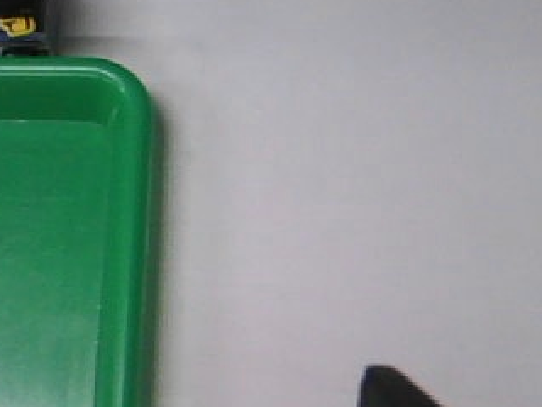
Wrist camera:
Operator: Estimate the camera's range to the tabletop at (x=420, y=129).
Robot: Maybe 0.39 meters.
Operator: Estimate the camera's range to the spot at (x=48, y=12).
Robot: Maybe 0.37 meters.
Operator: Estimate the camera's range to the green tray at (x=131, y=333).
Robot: Maybe 0.32 meters.
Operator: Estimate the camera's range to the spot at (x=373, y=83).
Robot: Maybe 0.40 meters.
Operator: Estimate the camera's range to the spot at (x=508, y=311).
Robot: Maybe 0.36 meters.
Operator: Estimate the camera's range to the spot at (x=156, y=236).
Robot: Maybe 0.36 meters.
